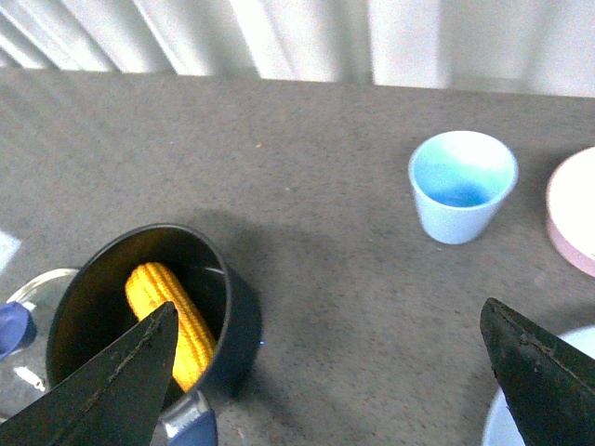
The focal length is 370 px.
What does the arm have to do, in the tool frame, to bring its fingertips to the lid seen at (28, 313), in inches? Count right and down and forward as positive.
(-11.4, 7.9, 8.2)
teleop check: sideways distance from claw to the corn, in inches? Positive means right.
-5.9
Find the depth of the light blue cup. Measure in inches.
12.7
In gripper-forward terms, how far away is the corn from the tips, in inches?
8.0
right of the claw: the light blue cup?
Yes
